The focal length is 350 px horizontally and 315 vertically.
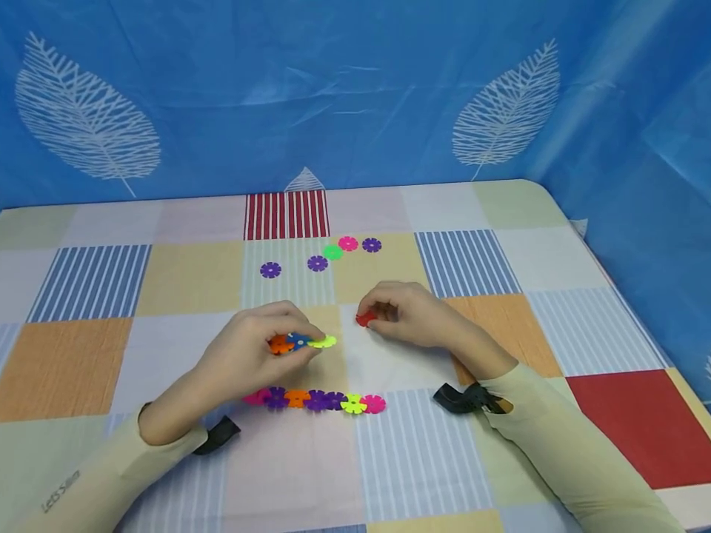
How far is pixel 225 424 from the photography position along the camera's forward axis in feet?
1.188

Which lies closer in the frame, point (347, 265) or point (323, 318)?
point (323, 318)

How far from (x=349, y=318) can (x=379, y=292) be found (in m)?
0.082

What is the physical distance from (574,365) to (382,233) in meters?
0.346

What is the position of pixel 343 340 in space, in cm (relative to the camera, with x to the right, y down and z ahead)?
(-1.7, 11.4, 48.0)

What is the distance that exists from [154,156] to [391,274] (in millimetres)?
422

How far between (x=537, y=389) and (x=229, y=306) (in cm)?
40.4

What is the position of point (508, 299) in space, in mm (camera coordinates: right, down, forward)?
(234, 57, 551)

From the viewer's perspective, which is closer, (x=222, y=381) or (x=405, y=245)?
(x=222, y=381)

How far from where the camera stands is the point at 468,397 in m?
0.425

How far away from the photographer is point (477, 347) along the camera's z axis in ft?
1.364

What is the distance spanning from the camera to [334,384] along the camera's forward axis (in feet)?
1.451

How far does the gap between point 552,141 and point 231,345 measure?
2.198 ft

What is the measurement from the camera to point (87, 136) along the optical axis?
46.4 centimetres

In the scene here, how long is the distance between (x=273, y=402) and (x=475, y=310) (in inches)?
12.79

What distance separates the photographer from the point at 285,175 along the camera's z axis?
23.72 inches

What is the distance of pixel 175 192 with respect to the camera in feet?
1.925

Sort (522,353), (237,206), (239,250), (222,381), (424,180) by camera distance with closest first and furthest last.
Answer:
(222,381) < (522,353) < (239,250) < (237,206) < (424,180)

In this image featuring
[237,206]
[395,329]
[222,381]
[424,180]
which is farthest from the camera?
[424,180]

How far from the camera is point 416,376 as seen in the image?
1.531ft

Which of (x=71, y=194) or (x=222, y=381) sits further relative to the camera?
(x=71, y=194)

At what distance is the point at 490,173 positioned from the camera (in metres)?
0.695

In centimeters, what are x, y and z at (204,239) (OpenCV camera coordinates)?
(-25.0, -4.9, 55.7)
